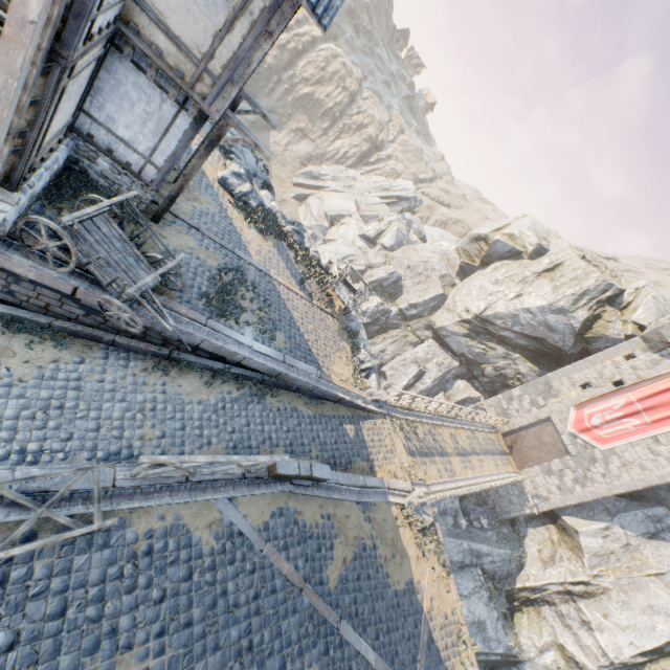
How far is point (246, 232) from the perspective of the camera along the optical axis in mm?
14156

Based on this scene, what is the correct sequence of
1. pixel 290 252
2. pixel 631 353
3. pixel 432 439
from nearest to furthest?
pixel 290 252 < pixel 432 439 < pixel 631 353

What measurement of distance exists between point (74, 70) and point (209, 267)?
5940 mm

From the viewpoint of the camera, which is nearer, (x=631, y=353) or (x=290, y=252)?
(x=290, y=252)

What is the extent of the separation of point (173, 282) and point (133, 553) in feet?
20.4

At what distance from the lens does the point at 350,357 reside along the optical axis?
15.4 meters

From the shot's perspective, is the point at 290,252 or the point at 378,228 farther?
the point at 378,228

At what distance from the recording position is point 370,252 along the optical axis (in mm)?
38375

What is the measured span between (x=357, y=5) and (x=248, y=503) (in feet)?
298

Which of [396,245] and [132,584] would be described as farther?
[396,245]

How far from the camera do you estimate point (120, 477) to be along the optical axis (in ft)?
20.4

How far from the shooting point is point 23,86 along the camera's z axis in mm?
5074

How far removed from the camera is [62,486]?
5.60 meters

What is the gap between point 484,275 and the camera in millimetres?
34469

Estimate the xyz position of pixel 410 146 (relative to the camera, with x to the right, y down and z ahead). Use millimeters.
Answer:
(14571, -36276, 64312)

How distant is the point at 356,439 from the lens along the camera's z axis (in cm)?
1333

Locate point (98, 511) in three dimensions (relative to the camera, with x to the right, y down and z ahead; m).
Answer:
(-4.09, 3.05, 5.80)

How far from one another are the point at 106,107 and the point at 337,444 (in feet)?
39.5

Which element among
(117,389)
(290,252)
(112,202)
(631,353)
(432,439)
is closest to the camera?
(112,202)

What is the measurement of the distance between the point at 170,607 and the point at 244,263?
34.0 feet

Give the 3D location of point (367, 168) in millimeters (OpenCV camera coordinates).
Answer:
(5113, -25888, 51938)

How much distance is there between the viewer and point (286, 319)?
13.2 meters

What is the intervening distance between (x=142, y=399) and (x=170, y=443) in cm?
142
